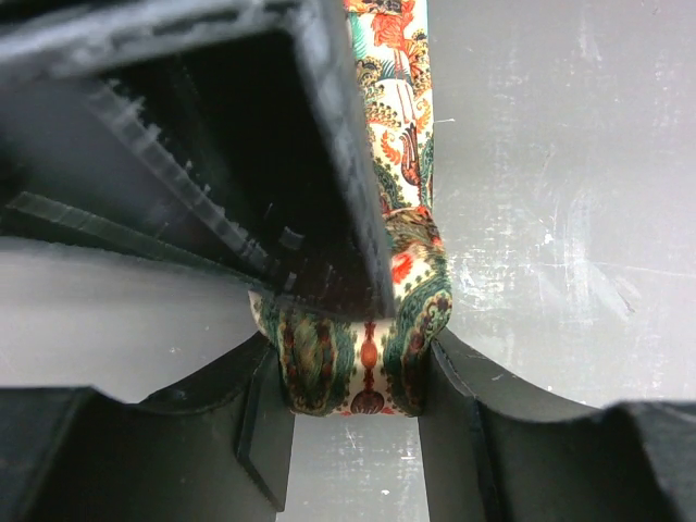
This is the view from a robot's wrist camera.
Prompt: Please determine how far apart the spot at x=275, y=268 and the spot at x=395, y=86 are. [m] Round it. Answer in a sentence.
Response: The distance from the spot at x=275, y=268 to the spot at x=395, y=86 is 0.07 m.

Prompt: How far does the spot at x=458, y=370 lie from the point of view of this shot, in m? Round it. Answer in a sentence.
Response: From the viewpoint of this photo, the spot at x=458, y=370 is 0.09 m away.

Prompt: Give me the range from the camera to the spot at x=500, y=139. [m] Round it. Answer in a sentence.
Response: The spot at x=500, y=139 sits 0.14 m from the camera.

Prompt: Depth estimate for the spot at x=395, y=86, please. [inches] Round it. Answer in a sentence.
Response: The distance from the camera to the spot at x=395, y=86 is 5 in.

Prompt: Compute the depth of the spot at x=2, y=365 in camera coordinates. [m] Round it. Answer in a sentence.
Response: The spot at x=2, y=365 has a depth from the camera of 0.15 m.

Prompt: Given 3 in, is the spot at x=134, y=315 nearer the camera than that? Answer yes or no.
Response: no

